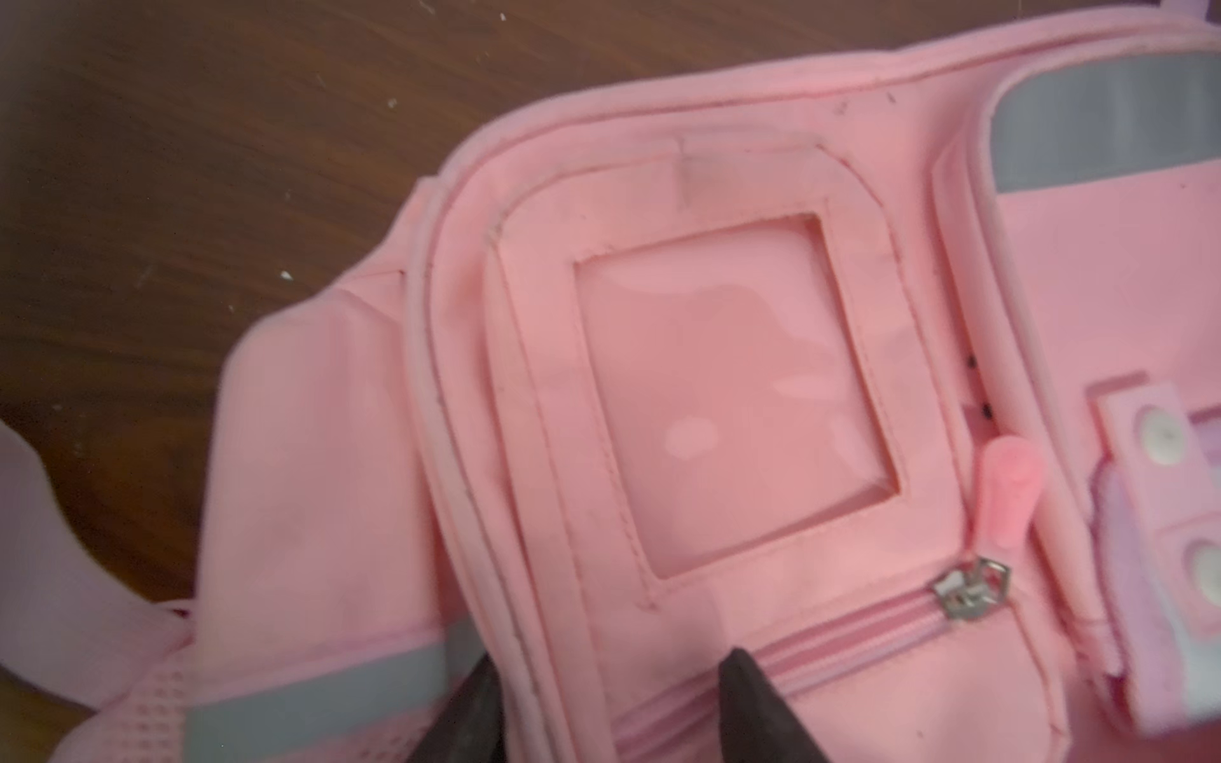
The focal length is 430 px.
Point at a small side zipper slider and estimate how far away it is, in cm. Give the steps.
Position in the image: (973, 589)
Edge pixels: (959, 619), (1025, 439)
Apparent size = √((1025 - 959)² + (619 - 439)²) = 192 px
Actual size ≈ 4.7 cm
Depth = focal length × actual size / apparent size = 430 × 4.7 / 192 = 10.5 cm
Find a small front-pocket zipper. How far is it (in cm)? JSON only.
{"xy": [1007, 496], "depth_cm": 10.9}
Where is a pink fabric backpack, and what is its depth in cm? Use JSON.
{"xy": [765, 327], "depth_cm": 11.3}
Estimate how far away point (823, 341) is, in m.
0.114
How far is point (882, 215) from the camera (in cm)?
12.3
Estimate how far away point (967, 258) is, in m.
0.117
